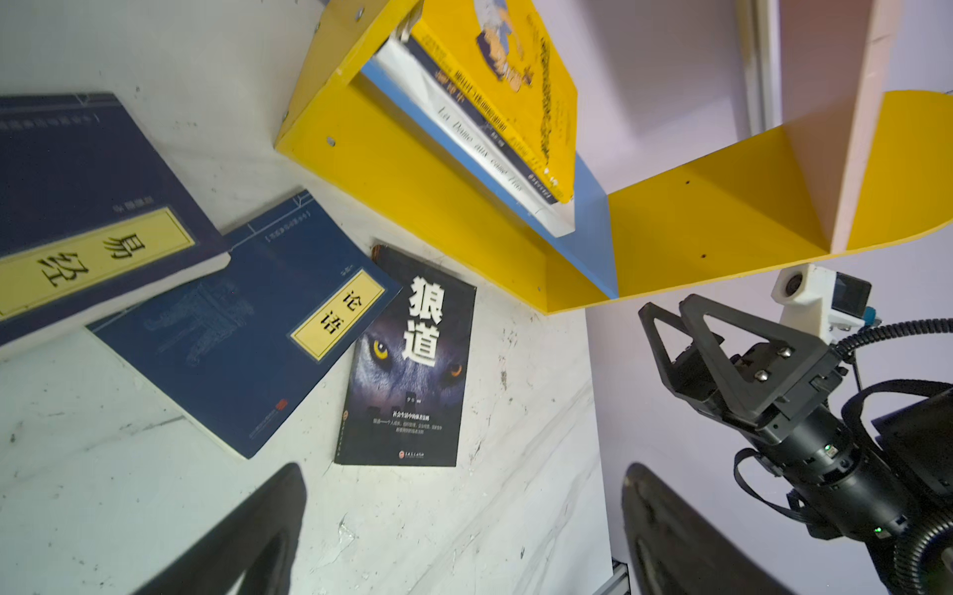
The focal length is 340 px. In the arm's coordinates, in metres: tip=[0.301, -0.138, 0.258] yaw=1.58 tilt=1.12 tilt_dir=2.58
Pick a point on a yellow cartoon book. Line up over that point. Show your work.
Yellow cartoon book: at (484, 40)
Where the gripper would land: (216, 461)
Gap right in the picture ≈ 0.060 m
Gap up in the picture ≈ 0.280 m
Picture right, in the arm's axes = (cos(yaw), sin(yaw)) = (cos(1.58), sin(1.58)) = (-0.009, 1.000)
Picture up, in the arm's axes = (-sin(yaw), cos(yaw)) = (-1.000, -0.009)
Move = gap right × picture right + gap up × picture up = 0.060 × (-0.009, 1.000) + 0.280 × (-1.000, -0.009) = (-0.281, 0.057) m
New position = tip + move = (0.301, -0.138) + (-0.281, 0.057) = (0.020, -0.081) m
Distance to move = √((-0.281)² + 0.057²) = 0.287 m
Lined up before the move (within 0.02 m)? 0.287 ≥ 0.02, so no
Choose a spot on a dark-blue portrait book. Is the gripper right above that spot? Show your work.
Dark-blue portrait book: at (236, 341)
Where the gripper would land: (216, 461)
Gap right in the picture ≈ -0.010 m (measured in the arm's xy plane; from this camera angle, the point appears right of the landing spot)
Gap up in the picture ≈ 0.077 m
Picture right, in the arm's axes = (cos(yaw), sin(yaw)) = (cos(1.58), sin(1.58)) = (-0.009, 1.000)
Picture up, in the arm's axes = (-sin(yaw), cos(yaw)) = (-1.000, -0.009)
Move = gap right × picture right + gap up × picture up = -0.010 × (-0.009, 1.000) + 0.077 × (-1.000, -0.009) = (-0.077, -0.011) m
New position = tip + move = (0.301, -0.138) + (-0.077, -0.011) = (0.224, -0.149) m
Distance to move = √((-0.077)² + (-0.011)²) = 0.078 m
Lined up (within 0.02 m)? 0.078 ≥ 0.02, so no
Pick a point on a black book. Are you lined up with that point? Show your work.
Black book: at (412, 350)
Where the gripper would land: (216, 461)
Gap right in the picture ≈ 0.157 m
Gap up in the picture ≈ 0.100 m
Picture right, in the arm's axes = (cos(yaw), sin(yaw)) = (cos(1.58), sin(1.58)) = (-0.009, 1.000)
Picture up, in the arm's axes = (-sin(yaw), cos(yaw)) = (-1.000, -0.009)
Move = gap right × picture right + gap up × picture up = 0.157 × (-0.009, 1.000) + 0.100 × (-1.000, -0.009) = (-0.101, 0.156) m
New position = tip + move = (0.301, -0.138) + (-0.101, 0.156) = (0.200, 0.018) m
Distance to move = √((-0.101)² + 0.156²) = 0.186 m
Lined up (within 0.02 m)? 0.186 ≥ 0.02, so no
